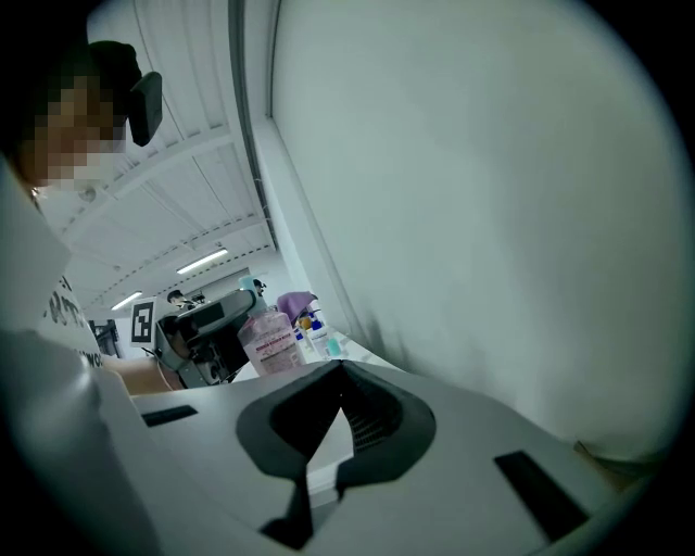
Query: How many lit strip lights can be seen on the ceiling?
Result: two
Query: which of the bottle at (266, 339) and the point at (406, 311) does the camera see from farther away
Answer in JSON.
Result: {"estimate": "point at (406, 311)"}
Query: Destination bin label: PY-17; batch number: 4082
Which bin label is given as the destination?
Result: PY-17
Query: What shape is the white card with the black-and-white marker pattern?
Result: rectangular
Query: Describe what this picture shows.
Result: A fisheye view from a gripper shows toiletry bottles beside a pale wall, with a person whose face is pixelated on the left and another gripper-like device behind, under a white ceiling.
